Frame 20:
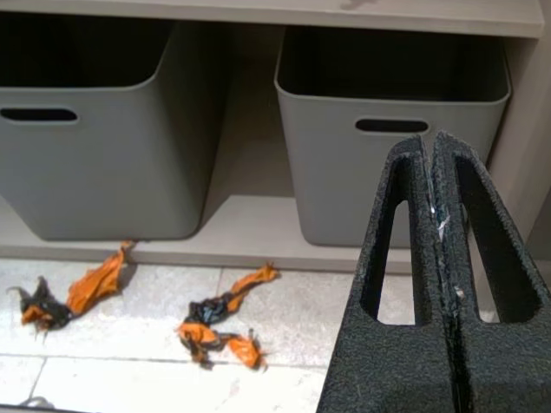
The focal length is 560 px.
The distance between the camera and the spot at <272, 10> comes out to 52 centimetres.
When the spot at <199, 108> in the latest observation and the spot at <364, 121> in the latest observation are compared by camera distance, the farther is the spot at <199, 108> in the latest observation.
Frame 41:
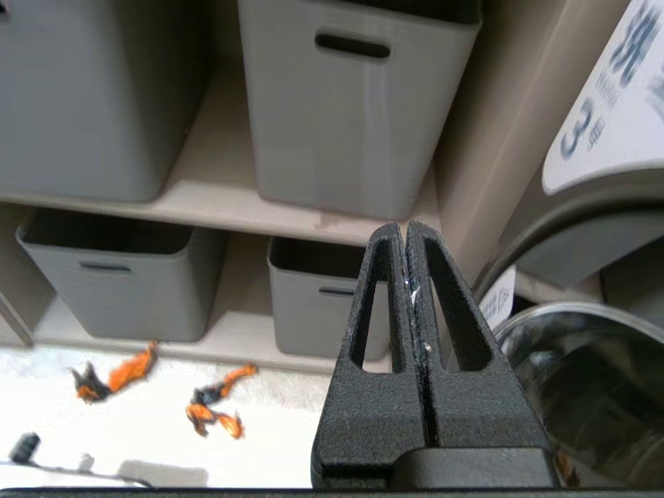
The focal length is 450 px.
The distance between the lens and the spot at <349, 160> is 58 centimetres.
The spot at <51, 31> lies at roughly 44 centimetres from the camera.
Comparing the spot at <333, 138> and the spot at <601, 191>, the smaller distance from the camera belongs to the spot at <601, 191>.
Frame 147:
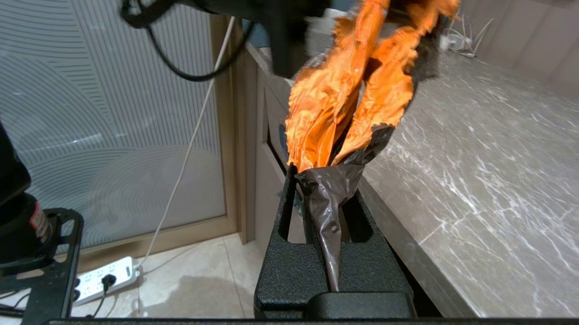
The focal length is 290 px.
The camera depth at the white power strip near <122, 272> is 99 centimetres.
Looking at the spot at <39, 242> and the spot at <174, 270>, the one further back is the spot at <174, 270>.
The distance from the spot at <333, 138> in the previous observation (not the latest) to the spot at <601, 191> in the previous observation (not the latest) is 34 centimetres.
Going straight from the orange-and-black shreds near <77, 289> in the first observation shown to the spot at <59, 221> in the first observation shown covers 10 centimetres.
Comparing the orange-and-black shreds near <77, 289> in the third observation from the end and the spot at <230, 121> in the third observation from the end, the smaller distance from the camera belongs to the orange-and-black shreds near <77, 289> in the third observation from the end.
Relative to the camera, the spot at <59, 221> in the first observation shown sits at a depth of 84 centimetres.
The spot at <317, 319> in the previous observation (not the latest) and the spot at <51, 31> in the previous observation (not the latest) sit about 57 centimetres from each other.
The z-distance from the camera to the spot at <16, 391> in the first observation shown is 80 centimetres.
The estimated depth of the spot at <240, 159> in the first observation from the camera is 96 centimetres.
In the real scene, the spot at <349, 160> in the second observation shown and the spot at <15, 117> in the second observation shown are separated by 38 centimetres, point to point.
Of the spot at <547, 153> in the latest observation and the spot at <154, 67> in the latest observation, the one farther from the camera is the spot at <154, 67> in the latest observation.
